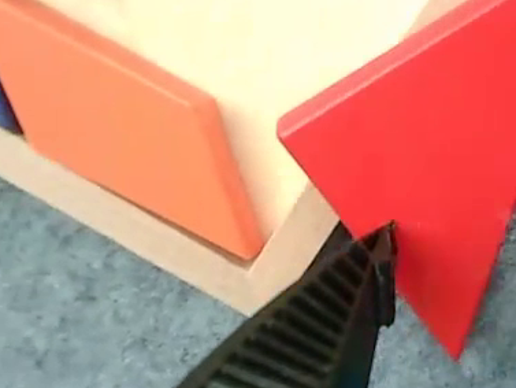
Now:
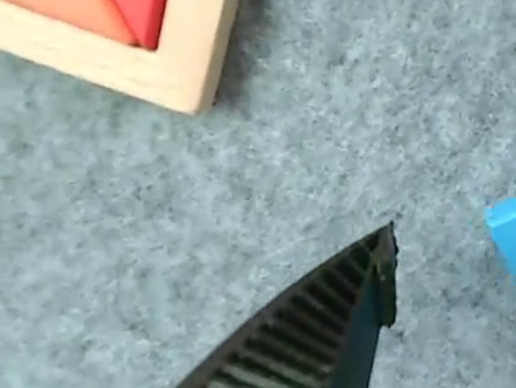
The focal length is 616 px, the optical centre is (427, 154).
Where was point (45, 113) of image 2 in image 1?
[120, 274]
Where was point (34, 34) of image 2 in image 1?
[140, 232]
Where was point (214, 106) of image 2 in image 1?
hidden
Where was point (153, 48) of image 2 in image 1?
[243, 263]
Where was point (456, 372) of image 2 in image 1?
out of view
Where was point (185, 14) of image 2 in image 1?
[281, 248]
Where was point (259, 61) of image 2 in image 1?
hidden
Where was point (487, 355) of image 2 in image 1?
out of view
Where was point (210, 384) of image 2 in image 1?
on the gripper
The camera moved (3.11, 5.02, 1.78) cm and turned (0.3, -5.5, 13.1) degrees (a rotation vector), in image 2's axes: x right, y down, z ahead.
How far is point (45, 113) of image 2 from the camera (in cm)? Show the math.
Match in image 1: (120, 274)
Lens distortion: small
With the camera's turn undone = (120, 274) rotated by (-0.3, 5.5, -13.1) degrees = (223, 330)
Disparity in y = 330 - 113 = 217 px
Pixels from centre = 330 - 154 = 176 px
Depth = (focal length × move down - pixels from centre × move ahead) / disparity = (616 × 5.02 - 176 × 1.78) / 217 = (3092.32 - 313.28) / 217 = 2779.04 / 217 = 12.8 cm
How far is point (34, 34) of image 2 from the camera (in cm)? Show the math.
Match in image 1: (140, 232)
Lens distortion: small
With the camera's turn undone = (140, 232) rotated by (-0.3, 5.5, -13.1) degrees = (233, 287)
Disparity in y = 287 - 34 = 253 px
Pixels from centre = 287 - 154 = 133 px
Depth = (focal length × move down - pixels from centre × move ahead) / disparity = (616 × 5.02 - 133 × 1.78) / 253 = (3092.32 - 236.74) / 253 = 2855.58 / 253 = 11.3 cm
